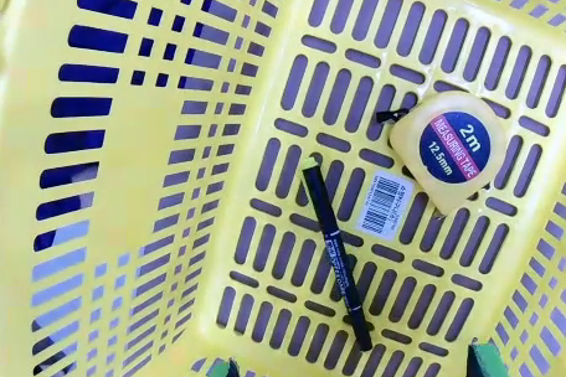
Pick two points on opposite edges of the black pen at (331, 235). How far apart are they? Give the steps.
Actual size ≈ 13.3 cm
Edge pixels: (307, 158), (367, 350)
Size in pixels = √((367 − 307)² + (350 − 158)²) = 201 px
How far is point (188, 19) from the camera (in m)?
0.163
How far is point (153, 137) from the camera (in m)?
0.179
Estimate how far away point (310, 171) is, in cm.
26.4
